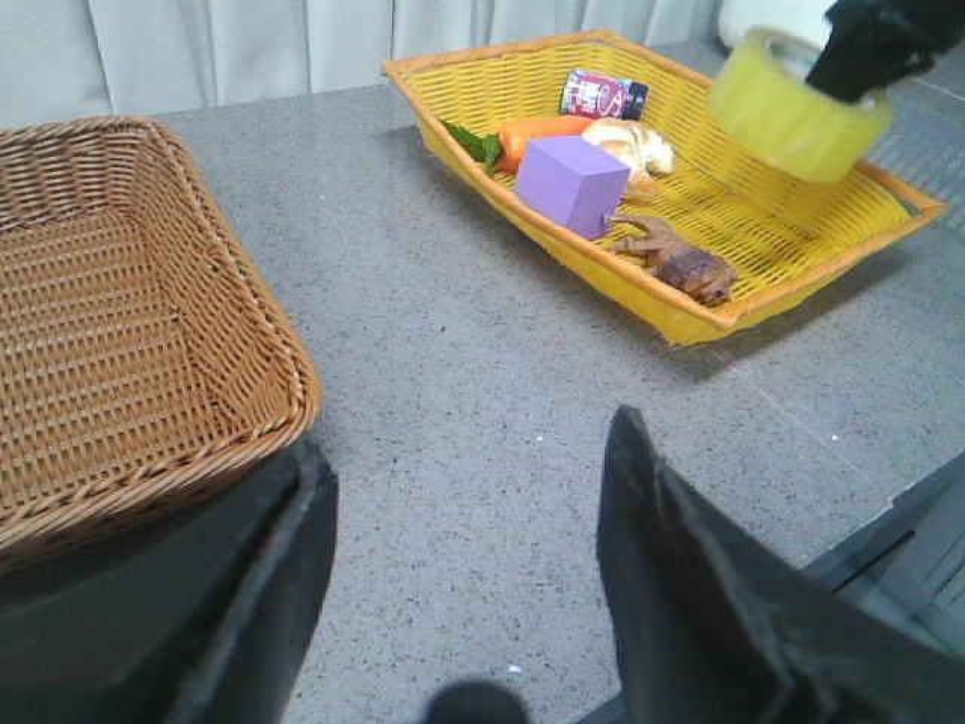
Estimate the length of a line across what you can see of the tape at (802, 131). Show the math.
True size ≈ 11.1 cm
Opposite edges: (726, 60), (863, 155)
Size in the image = √((863 - 726)² + (155 - 60)²) = 167 px
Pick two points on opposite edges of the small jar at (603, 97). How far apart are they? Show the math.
True size ≈ 7.5 cm
Opposite edges: (565, 90), (643, 105)
Size in the image = √((643 - 565)² + (105 - 90)²) = 79 px
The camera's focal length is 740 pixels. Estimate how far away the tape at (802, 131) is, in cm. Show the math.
Depth = focal length × true size / size in the image = 740 × 11.1 / 167 = 49.2 cm
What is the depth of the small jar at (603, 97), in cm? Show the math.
Depth = focal length × true size / size in the image = 740 × 7.5 / 79 = 70.3 cm
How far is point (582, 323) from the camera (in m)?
0.510
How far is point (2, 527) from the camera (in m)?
0.277
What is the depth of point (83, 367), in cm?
41.8
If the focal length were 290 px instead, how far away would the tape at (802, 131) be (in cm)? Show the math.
Depth = focal length × true size / size in the image = 290 × 11.1 / 167 = 19.3 cm
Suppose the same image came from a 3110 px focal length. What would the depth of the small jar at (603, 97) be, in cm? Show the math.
Depth = focal length × true size / size in the image = 3110 × 7.5 / 79 = 295.3 cm
